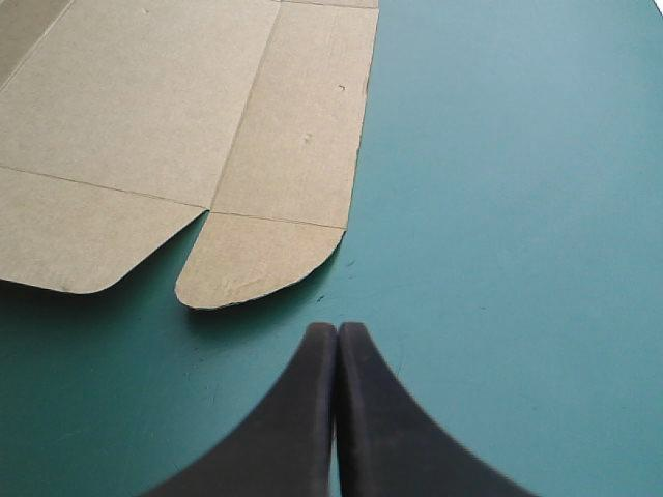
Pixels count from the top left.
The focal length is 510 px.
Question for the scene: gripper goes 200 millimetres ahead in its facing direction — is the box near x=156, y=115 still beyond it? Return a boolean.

true

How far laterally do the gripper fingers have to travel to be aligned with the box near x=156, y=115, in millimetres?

I'd say 144 millimetres to the left.

